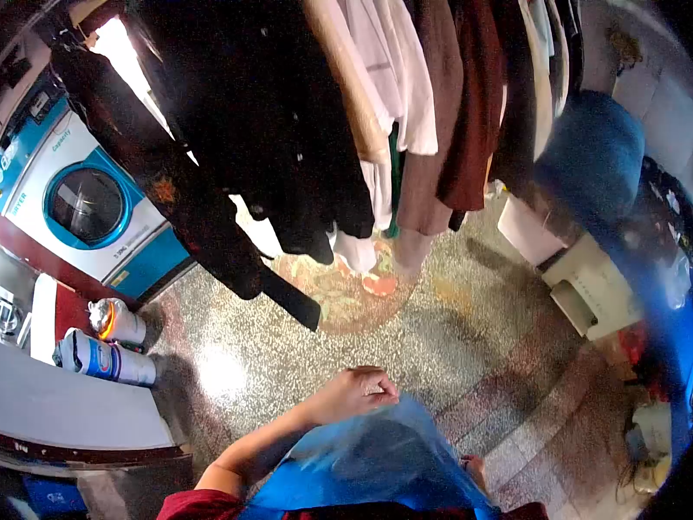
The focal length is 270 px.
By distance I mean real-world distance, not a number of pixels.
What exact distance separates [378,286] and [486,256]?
752mm

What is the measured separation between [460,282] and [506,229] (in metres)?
0.512

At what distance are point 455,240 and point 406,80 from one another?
146.1 centimetres

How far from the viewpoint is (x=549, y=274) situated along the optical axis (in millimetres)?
1359

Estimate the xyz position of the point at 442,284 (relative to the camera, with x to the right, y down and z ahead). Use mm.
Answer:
(576, 146, 1520)

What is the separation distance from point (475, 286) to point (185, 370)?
6.585ft

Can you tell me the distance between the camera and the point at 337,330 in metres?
1.509

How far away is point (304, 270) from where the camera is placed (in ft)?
5.673

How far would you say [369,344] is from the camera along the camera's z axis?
4.768 ft

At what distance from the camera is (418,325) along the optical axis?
4.793ft

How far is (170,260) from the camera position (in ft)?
6.059

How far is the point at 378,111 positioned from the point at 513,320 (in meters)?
1.528

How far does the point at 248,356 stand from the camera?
59.06 inches

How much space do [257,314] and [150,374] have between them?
3.319ft

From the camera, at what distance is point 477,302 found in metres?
1.446

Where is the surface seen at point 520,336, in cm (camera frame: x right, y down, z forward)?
(104.9, 46.4, 130.6)

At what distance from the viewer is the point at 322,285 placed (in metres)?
1.657

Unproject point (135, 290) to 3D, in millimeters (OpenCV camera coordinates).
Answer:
(-1612, 255, 1577)
